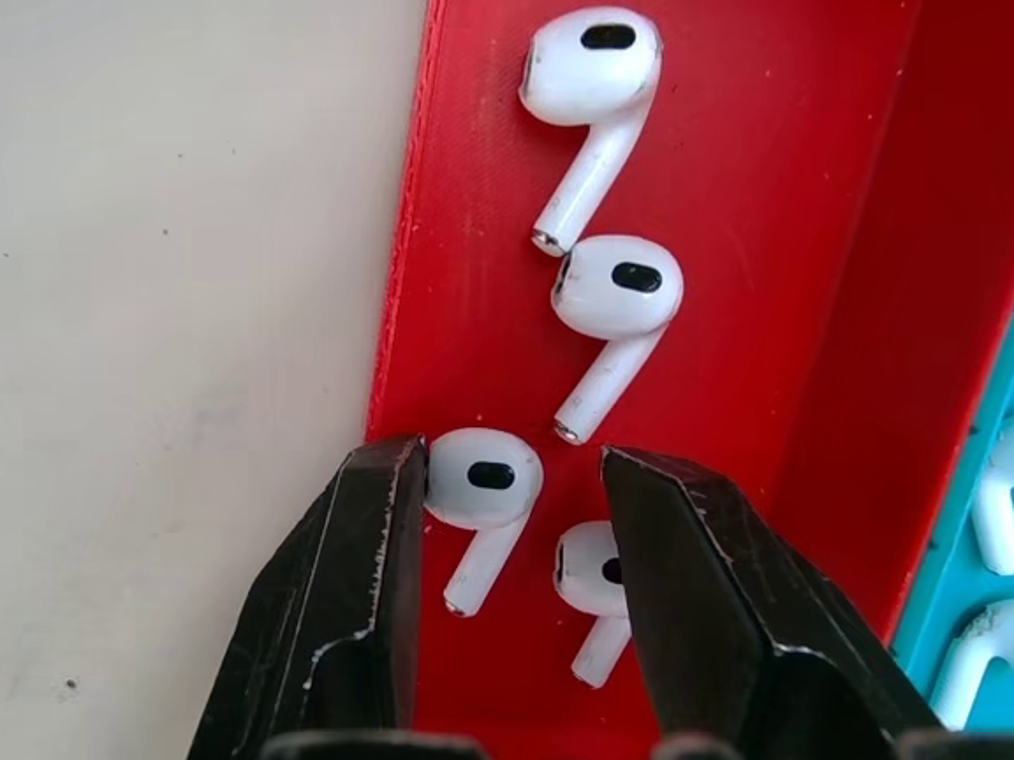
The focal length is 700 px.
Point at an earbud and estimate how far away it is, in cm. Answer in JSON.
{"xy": [620, 285], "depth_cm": 9.4}
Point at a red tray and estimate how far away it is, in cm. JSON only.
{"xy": [831, 168], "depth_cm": 10.4}
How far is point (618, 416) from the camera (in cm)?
10.9
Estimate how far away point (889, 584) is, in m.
0.091
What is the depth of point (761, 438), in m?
0.113
